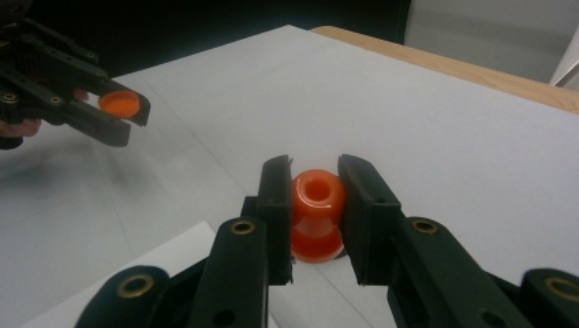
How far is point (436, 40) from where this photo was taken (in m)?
1.50

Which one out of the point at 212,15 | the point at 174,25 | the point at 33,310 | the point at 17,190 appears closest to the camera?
the point at 33,310

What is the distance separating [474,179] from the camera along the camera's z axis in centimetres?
23.2

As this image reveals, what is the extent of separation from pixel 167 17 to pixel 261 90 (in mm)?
309

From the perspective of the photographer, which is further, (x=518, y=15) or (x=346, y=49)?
(x=518, y=15)

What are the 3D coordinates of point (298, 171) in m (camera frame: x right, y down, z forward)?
(0.008, 0.007, 0.256)

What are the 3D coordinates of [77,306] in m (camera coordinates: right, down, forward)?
(-0.128, 0.087, 0.178)

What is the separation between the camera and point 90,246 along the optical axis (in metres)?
0.21

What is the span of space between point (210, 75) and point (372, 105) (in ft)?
0.76

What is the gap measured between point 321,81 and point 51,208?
12.30 inches

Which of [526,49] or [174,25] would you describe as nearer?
[174,25]

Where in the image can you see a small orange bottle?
(316,212)

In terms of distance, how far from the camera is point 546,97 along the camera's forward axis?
33.8 centimetres

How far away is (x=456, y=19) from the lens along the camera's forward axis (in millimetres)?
1392

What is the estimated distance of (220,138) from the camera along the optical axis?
303mm

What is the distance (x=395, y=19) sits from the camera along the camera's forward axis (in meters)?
1.39

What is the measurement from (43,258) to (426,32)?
1.75 meters

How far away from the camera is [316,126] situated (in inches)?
12.05
